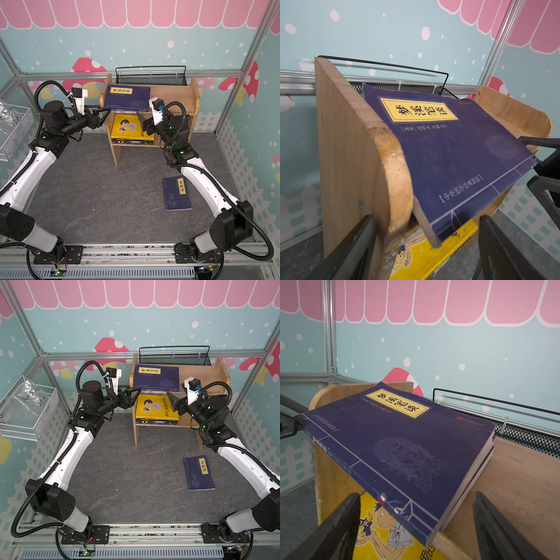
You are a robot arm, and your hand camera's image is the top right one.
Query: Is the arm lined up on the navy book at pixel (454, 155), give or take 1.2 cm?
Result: No
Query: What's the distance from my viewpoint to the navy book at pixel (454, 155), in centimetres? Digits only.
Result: 13.5
